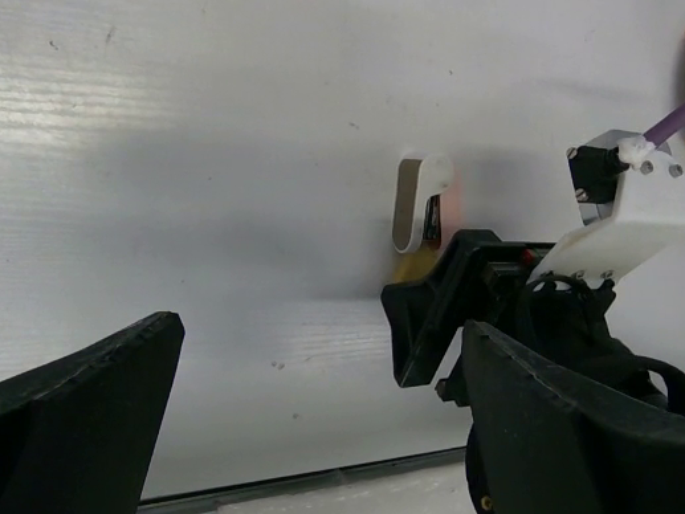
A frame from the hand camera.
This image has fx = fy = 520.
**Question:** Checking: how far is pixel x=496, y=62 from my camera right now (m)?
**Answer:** Pixel x=496, y=62 sits about 0.357 metres away.

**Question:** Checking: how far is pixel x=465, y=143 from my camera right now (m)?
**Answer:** Pixel x=465, y=143 sits about 0.360 metres away.

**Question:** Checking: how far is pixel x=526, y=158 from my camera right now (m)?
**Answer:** Pixel x=526, y=158 sits about 0.382 metres away.

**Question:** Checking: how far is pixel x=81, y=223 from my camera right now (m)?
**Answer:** Pixel x=81, y=223 sits about 0.277 metres away.

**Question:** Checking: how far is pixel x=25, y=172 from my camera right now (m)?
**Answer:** Pixel x=25, y=172 sits about 0.263 metres away.

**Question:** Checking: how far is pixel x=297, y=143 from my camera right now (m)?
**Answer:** Pixel x=297, y=143 sits about 0.315 metres away.

